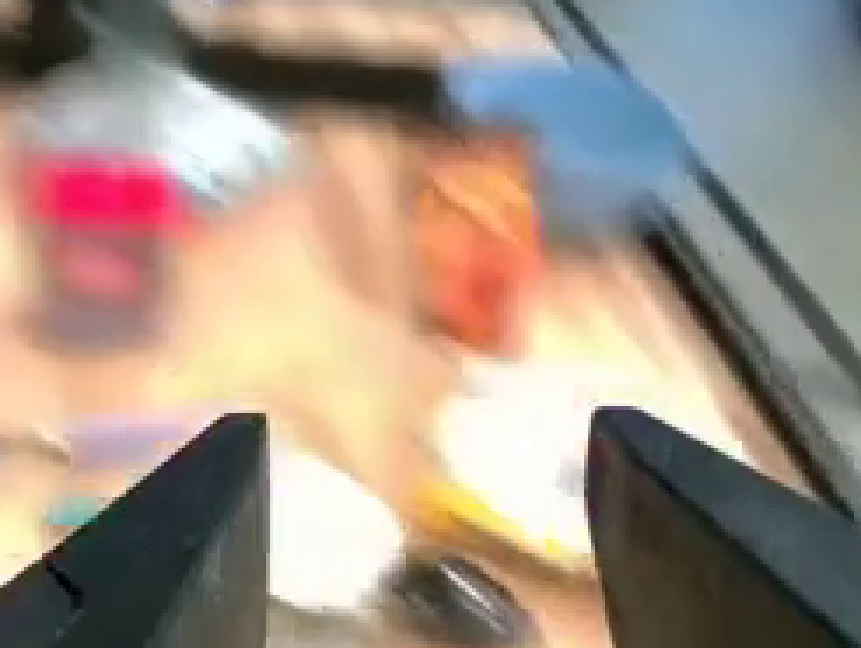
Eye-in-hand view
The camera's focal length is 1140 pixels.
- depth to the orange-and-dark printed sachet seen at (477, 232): 57 cm
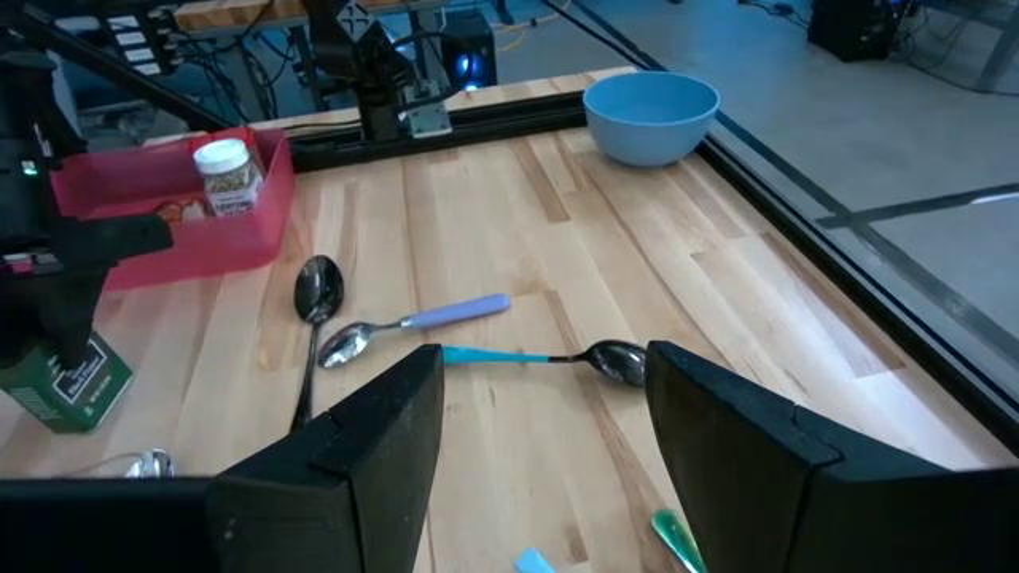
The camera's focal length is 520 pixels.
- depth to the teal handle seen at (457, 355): 40 cm
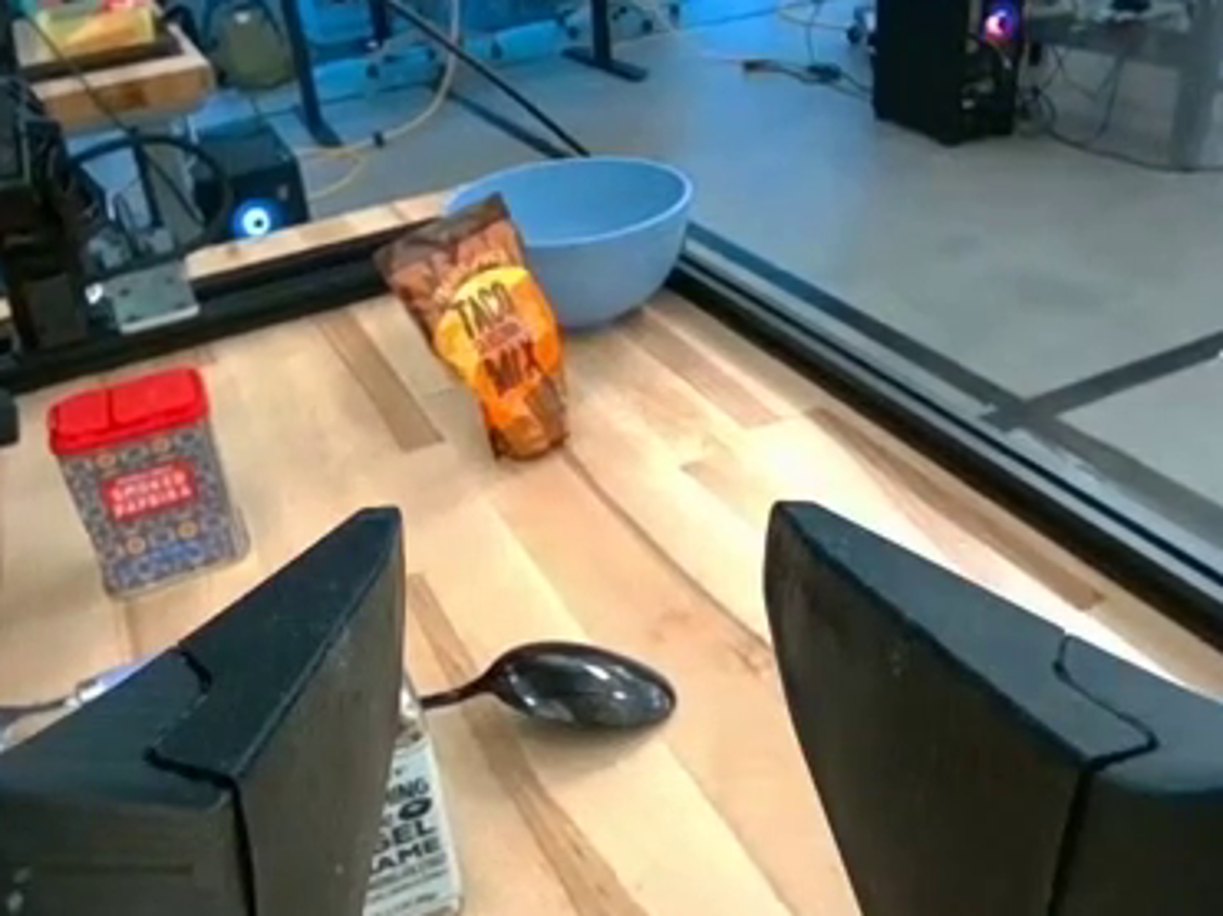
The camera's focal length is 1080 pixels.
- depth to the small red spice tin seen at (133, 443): 44 cm
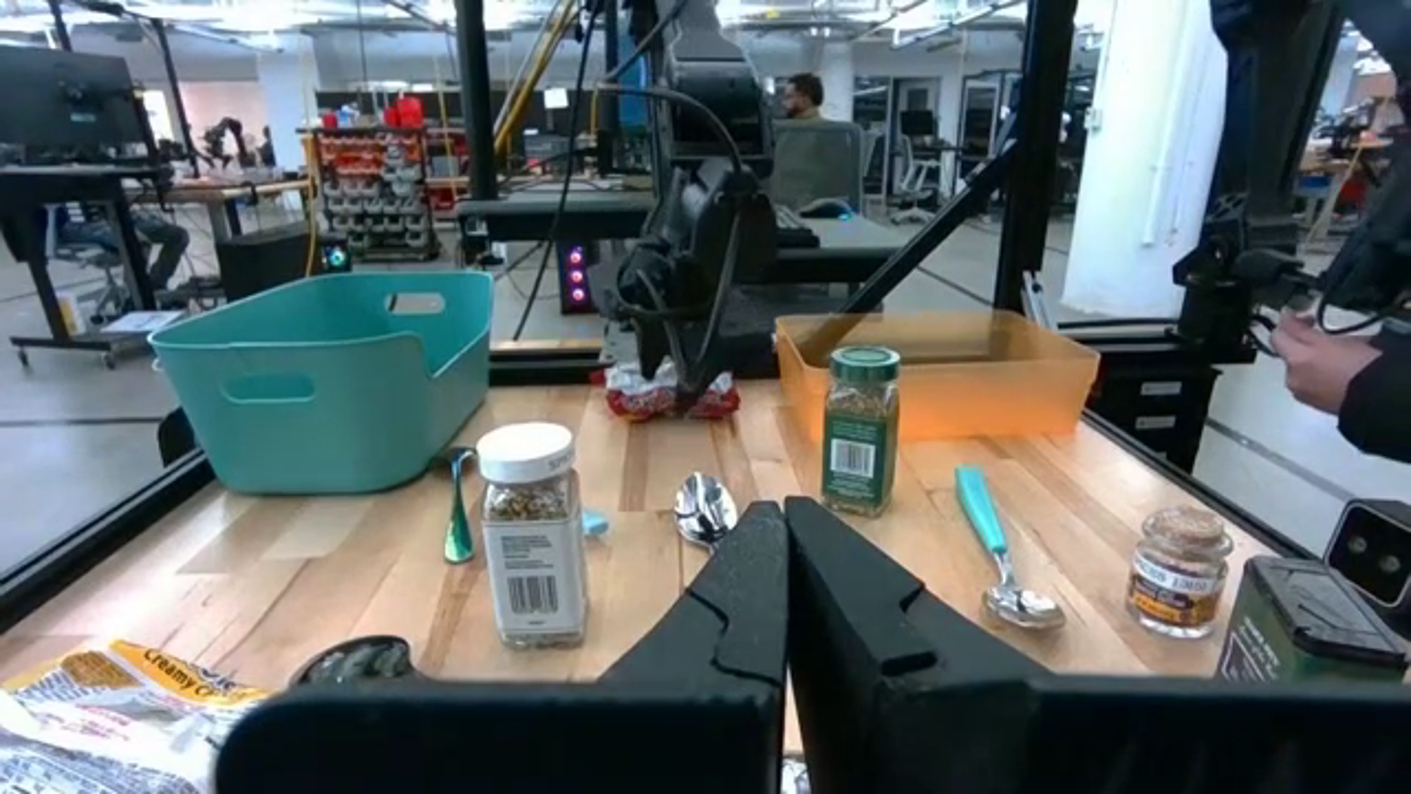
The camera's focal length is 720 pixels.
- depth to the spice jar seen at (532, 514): 33 cm
